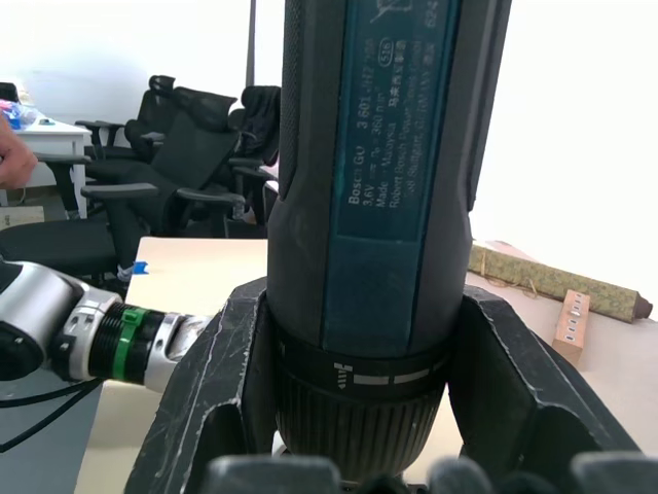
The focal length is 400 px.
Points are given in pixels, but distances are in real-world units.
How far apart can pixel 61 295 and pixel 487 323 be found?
31.6 centimetres

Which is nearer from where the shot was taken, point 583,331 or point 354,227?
point 354,227

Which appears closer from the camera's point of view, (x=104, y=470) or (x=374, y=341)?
(x=374, y=341)

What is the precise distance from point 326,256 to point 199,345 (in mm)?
25

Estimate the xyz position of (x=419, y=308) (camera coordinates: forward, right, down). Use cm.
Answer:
(6.7, 1.4, 1.1)

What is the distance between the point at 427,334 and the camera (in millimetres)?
70

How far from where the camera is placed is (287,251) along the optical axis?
6.8cm

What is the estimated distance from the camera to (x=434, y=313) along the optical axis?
6.9 centimetres

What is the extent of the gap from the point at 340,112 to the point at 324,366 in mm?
42

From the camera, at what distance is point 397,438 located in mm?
78

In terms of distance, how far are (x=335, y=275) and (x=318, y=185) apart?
0.047 feet

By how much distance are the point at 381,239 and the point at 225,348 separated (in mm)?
30

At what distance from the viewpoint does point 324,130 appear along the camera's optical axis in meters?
0.060

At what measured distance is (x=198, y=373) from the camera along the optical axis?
61mm

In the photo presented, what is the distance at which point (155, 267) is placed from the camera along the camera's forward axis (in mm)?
583

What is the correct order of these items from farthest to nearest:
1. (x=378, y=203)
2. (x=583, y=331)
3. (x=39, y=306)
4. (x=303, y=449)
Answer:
(x=583, y=331) → (x=39, y=306) → (x=303, y=449) → (x=378, y=203)

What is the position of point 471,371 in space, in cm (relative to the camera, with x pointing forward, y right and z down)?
(7.3, 2.5, 2.3)

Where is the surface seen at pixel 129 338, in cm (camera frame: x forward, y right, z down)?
(29.3, -15.0, 6.9)

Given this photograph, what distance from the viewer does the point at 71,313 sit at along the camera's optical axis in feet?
0.960

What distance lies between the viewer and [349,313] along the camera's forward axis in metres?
0.066

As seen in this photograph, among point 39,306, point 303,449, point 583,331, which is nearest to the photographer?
point 303,449

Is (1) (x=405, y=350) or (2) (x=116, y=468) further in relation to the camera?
(2) (x=116, y=468)
